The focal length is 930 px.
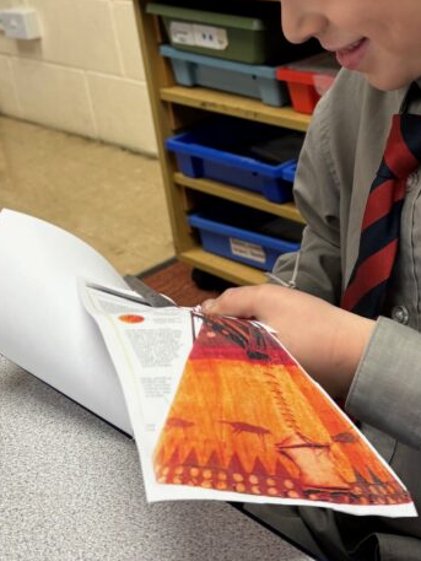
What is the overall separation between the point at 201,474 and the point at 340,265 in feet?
1.51

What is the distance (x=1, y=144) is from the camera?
11.3 ft

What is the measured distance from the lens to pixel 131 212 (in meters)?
2.68

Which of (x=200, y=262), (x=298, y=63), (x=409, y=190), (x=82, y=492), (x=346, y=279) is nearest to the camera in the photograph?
(x=82, y=492)

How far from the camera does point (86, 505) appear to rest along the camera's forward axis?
588 mm

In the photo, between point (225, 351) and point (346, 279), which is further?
point (346, 279)

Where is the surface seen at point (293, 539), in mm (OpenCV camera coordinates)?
(70, 212, 794)

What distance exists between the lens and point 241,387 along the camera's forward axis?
0.57 metres

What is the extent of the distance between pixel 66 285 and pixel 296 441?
226 millimetres

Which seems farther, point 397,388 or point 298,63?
point 298,63

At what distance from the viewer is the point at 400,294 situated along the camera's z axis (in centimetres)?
76

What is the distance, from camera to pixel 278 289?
715 mm

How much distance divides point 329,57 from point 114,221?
41.3 inches

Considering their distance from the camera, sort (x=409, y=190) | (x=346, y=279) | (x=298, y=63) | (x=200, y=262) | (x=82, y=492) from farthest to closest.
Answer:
(x=200, y=262) → (x=298, y=63) → (x=346, y=279) → (x=409, y=190) → (x=82, y=492)

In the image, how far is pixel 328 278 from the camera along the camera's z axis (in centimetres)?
92

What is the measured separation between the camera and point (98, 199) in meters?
2.81

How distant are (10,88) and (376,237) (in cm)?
311

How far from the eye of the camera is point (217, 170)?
2091 millimetres

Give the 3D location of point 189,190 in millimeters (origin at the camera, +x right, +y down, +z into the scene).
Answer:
(-50, -216, 2226)

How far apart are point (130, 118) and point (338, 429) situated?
2.63 meters

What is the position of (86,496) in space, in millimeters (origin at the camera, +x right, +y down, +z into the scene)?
(-75, 131, 595)

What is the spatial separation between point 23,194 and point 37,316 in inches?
92.1

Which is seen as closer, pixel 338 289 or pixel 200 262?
pixel 338 289
